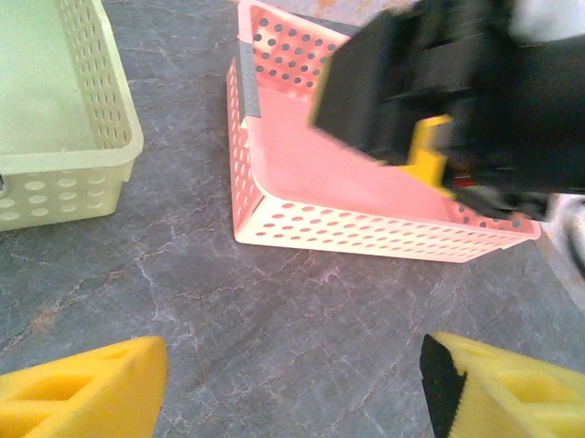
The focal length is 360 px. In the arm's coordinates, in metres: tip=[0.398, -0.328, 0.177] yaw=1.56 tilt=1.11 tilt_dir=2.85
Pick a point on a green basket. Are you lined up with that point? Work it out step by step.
Green basket: at (55, 172)
Going straight down, the gripper lands at: (168, 411)
Gap right in the picture ~ -0.085 m
Gap up in the picture ~ 0.090 m
Picture right, in the arm's axes = (cos(yaw), sin(yaw)) = (cos(1.56), sin(1.56)) = (0.011, 1.000)
Picture up, in the arm's axes = (-sin(yaw), cos(yaw)) = (-1.000, 0.011)
Move = gap right * picture right + gap up * picture up = -0.085 * (0.011, 1.000) + 0.090 * (-1.000, 0.011) = (-0.091, -0.084) m
Goal = tip + move = (0.398, -0.328) + (-0.091, -0.084) = (0.307, -0.412) m
Length of the move = sqrt((-0.091)**2 + (-0.084)**2) = 0.124 m
Lined up (within 0.02 m)? 0.124 >= 0.02, so no
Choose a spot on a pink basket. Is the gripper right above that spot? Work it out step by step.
Pink basket: at (366, 233)
Going straight down, the gripper lands at: (168, 411)
Gap right in the picture ~ 0.122 m
Gap up in the picture ~ 0.127 m
Picture right, in the arm's axes = (cos(yaw), sin(yaw)) = (cos(1.56), sin(1.56)) = (0.011, 1.000)
Picture up, in the arm's axes = (-sin(yaw), cos(yaw)) = (-1.000, 0.011)
Move = gap right * picture right + gap up * picture up = 0.122 * (0.011, 1.000) + 0.127 * (-1.000, 0.011) = (-0.126, 0.123) m
Goal = tip + move = (0.398, -0.328) + (-0.126, 0.123) = (0.272, -0.205) m
Length of the move = sqrt((-0.126)**2 + 0.123**2) = 0.176 m
Lined up (within 0.02 m)? 0.176 >= 0.02, so no
